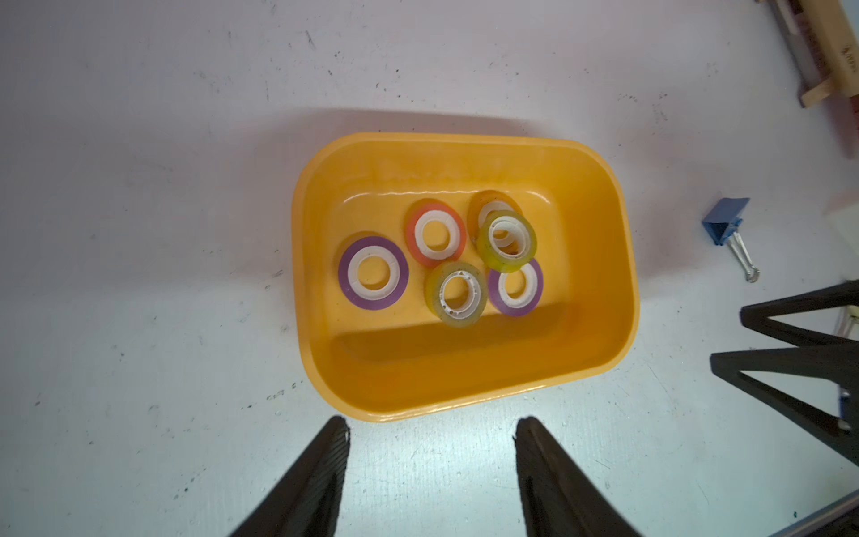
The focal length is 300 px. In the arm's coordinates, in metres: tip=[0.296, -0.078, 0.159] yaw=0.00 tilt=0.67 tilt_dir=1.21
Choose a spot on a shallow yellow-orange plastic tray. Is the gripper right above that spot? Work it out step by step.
Shallow yellow-orange plastic tray: at (392, 366)
Where the gripper would land: (379, 361)
Error right in the image ≈ 0.010 m
Error up in the image ≈ -0.003 m
Image right, in the arm's axes = (cos(yaw), sin(yaw)) = (cos(0.00), sin(0.00)) = (1.000, 0.000)
Image up, in the arm's axes = (-sin(yaw), cos(yaw)) = (0.000, 1.000)
Move = error right × image right + error up × image up = 0.010 × (1.000, 0.000) + (-0.003) × (0.000, 1.000) = (0.010, -0.003) m
New position = tip + move = (0.296, -0.078) + (0.010, -0.003) = (0.306, -0.081) m
Length of the move = √(0.010² + (-0.003)²) = 0.010 m
Lined up (within 0.02 m)? 0.010 < 0.02, so yes
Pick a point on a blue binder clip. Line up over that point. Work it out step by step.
Blue binder clip: at (723, 220)
Where the gripper would land: (379, 361)
Error right in the image ≈ 0.379 m
Error up in the image ≈ 0.131 m
Image right, in the arm's axes = (cos(yaw), sin(yaw)) = (cos(0.00), sin(0.00)) = (1.000, 0.000)
Image up, in the arm's axes = (-sin(yaw), cos(yaw)) = (0.000, 1.000)
Move = error right × image right + error up × image up = 0.379 × (1.000, 0.000) + 0.131 × (0.000, 1.000) = (0.379, 0.131) m
New position = tip + move = (0.296, -0.078) + (0.379, 0.131) = (0.675, 0.053) m
Length of the move = √(0.379² + 0.131²) = 0.401 m
Already lined up (within 0.02 m)? 0.401 ≥ 0.02, so no
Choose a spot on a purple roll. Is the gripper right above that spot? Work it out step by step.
Purple roll: at (371, 247)
Where the gripper would land: (379, 361)
Error right in the image ≈ -0.009 m
Error up in the image ≈ 0.085 m
Image right, in the arm's axes = (cos(yaw), sin(yaw)) = (cos(0.00), sin(0.00)) = (1.000, 0.000)
Image up, in the arm's axes = (-sin(yaw), cos(yaw)) = (0.000, 1.000)
Move = error right × image right + error up × image up = -0.009 × (1.000, 0.000) + 0.085 × (0.000, 1.000) = (-0.009, 0.085) m
New position = tip + move = (0.296, -0.078) + (-0.009, 0.085) = (0.287, 0.007) m
Length of the move = √((-0.009)² + 0.085²) = 0.085 m
Lined up (within 0.02 m)? 0.085 ≥ 0.02, so no
